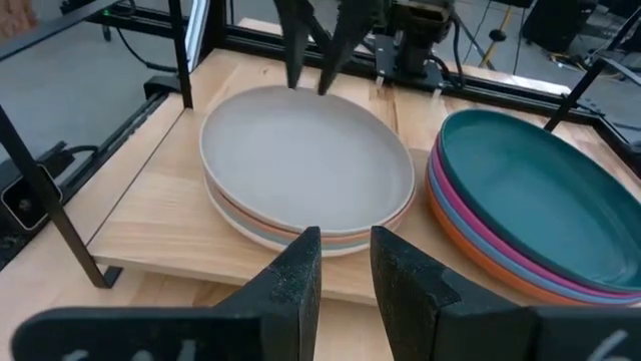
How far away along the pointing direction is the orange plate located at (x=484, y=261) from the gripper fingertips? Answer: 4.5 inches ahead.
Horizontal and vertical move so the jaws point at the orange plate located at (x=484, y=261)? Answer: Move 4.5 inches right and 3.4 inches down to align with the orange plate located at (x=484, y=261).
